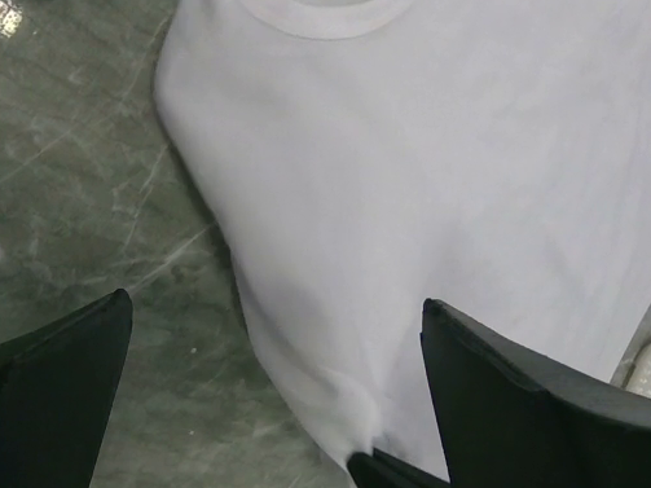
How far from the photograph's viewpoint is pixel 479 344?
10.7 centimetres

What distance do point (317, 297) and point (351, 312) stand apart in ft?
0.094

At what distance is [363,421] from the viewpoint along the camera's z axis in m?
0.239

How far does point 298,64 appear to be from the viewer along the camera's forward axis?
23.1cm

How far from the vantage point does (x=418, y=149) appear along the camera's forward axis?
29.4 cm

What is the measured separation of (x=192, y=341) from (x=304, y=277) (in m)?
0.062

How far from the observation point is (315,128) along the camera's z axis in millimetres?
242

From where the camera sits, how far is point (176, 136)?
7.97 inches

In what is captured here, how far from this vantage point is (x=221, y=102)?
0.211 metres

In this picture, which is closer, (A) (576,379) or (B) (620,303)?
(A) (576,379)

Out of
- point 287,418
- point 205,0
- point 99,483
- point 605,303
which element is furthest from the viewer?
point 605,303

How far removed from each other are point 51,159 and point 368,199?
6.13 inches

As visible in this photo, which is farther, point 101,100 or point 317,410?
point 317,410

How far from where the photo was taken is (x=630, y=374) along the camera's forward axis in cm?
60.9

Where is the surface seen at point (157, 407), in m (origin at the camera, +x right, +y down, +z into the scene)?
(-0.078, 0.075, 0.228)

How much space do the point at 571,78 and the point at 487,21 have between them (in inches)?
4.31

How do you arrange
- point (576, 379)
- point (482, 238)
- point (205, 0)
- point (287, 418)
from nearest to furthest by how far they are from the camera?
1. point (576, 379)
2. point (205, 0)
3. point (287, 418)
4. point (482, 238)

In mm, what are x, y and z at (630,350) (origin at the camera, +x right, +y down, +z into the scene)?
(346, 121, 591)

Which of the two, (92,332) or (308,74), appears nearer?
(92,332)

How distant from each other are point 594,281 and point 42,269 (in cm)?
46.7

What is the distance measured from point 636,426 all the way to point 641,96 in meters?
0.480

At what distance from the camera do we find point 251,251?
0.226 meters

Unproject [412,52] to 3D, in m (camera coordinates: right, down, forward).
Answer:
(0.046, -0.102, 0.273)
